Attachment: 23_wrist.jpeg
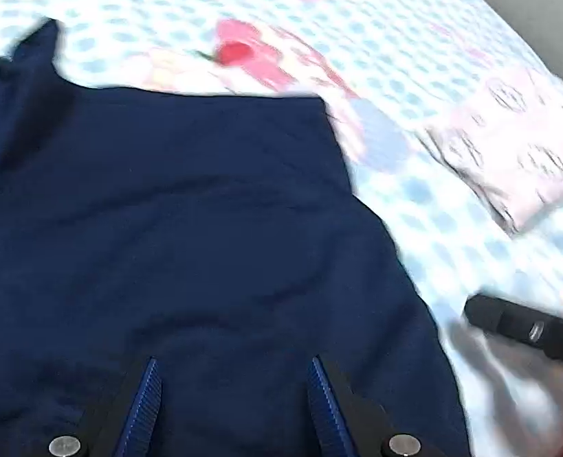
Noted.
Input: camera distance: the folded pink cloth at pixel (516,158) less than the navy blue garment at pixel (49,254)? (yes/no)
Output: no
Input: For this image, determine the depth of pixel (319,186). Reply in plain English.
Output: The camera's distance to pixel (319,186) comes out to 22.6 cm.
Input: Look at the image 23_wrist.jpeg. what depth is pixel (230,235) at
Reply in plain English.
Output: The distance between the lens and pixel (230,235) is 18.3 cm.
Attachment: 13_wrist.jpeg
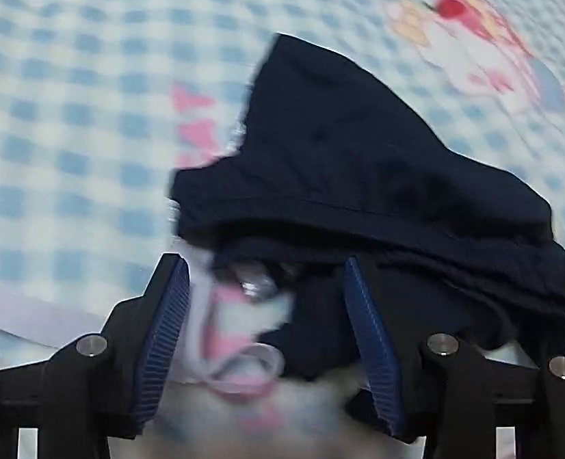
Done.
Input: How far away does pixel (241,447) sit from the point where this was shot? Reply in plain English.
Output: The photo places pixel (241,447) at a depth of 14.0 cm.
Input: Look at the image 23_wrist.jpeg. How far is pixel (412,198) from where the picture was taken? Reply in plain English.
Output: From where the picture was taken, pixel (412,198) is about 25.7 cm away.
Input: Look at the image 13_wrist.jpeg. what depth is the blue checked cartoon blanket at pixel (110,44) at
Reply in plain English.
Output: Seen from the camera, the blue checked cartoon blanket at pixel (110,44) lies at a depth of 21.3 cm.
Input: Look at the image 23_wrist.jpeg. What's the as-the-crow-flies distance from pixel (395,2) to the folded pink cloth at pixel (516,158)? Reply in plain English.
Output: The straight-line distance between pixel (395,2) and the folded pink cloth at pixel (516,158) is 33.8 cm.
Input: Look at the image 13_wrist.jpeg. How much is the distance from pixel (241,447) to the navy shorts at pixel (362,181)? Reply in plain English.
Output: Between pixel (241,447) and the navy shorts at pixel (362,181), the distance is 11.1 cm.
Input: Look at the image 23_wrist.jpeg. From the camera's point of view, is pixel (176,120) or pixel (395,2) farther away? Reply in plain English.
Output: Comparing pixel (395,2) with pixel (176,120), the object at greater depth is pixel (395,2).
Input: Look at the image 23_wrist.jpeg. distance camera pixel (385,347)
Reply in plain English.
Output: The z-distance from the camera to pixel (385,347) is 16.7 cm.
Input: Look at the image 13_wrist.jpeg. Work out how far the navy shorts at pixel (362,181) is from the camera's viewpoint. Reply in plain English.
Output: The navy shorts at pixel (362,181) are at a depth of 16.2 cm.
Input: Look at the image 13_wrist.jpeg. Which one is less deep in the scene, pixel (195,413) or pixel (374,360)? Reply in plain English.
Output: Weighing pixel (195,413) against pixel (374,360) for camera distance, the nearer is pixel (374,360).
